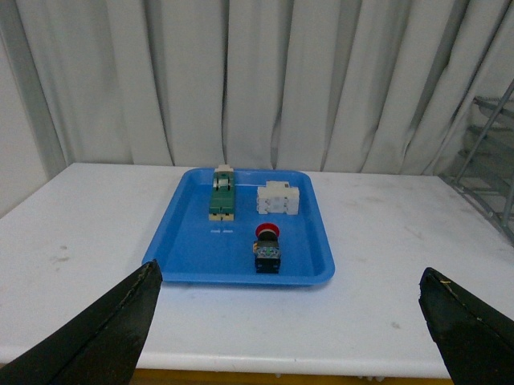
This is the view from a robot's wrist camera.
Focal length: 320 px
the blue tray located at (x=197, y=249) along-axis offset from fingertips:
32.2 cm
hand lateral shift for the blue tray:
10.3 cm left
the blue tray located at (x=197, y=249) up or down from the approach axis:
down
